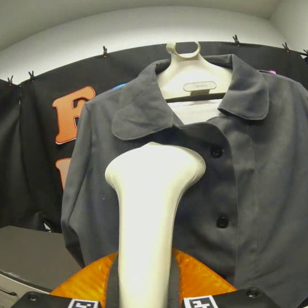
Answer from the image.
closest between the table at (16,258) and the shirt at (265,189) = shirt
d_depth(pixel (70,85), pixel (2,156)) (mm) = 179
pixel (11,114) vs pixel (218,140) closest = pixel (218,140)
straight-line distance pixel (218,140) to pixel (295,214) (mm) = 157
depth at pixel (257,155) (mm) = 199
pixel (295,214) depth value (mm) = 178
